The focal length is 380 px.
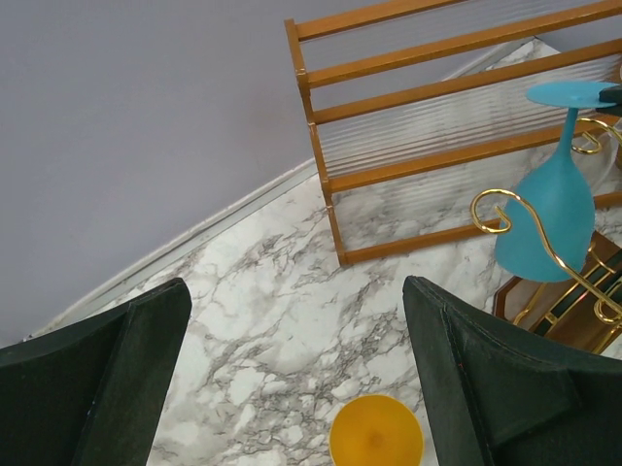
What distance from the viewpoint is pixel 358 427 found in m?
0.36

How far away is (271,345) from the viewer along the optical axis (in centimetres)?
56.6

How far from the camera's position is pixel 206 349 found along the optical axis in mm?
578

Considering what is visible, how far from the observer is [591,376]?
5.1 centimetres

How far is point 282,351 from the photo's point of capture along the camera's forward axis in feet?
1.83

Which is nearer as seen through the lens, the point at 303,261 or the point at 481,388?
the point at 481,388

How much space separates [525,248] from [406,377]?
0.25 meters

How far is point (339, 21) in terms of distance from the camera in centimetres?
43.3

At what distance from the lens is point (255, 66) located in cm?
52.8

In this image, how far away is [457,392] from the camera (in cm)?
9.7

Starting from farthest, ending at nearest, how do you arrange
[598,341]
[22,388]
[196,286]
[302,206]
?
1. [302,206]
2. [196,286]
3. [598,341]
4. [22,388]

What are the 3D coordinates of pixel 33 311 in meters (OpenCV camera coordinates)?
(-0.467, 0.121, 0.625)

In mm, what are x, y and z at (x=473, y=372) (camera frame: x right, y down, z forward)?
(37, 31, 87)

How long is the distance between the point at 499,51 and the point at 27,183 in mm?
858

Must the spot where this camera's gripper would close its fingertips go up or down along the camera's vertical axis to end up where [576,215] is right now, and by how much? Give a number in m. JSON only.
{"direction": "up", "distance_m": 0.039}

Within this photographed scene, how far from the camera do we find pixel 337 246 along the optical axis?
0.58m

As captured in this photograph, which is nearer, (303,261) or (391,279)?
(391,279)

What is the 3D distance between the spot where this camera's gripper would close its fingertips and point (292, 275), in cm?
46.8

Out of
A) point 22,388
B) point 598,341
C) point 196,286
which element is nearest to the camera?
point 22,388

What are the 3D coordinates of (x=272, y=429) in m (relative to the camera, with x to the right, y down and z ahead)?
(-0.057, 0.259, 0.511)

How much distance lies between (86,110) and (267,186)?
32.3cm

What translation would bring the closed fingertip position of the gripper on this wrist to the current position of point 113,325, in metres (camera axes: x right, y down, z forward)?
(-0.043, 0.004, -0.054)

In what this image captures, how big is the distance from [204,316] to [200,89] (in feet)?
1.11

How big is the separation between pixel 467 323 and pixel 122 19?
1.536 feet

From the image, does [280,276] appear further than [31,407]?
Yes

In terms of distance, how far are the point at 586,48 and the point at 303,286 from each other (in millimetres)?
535

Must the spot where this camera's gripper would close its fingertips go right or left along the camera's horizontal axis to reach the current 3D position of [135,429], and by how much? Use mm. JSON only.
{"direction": "left", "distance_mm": 42}
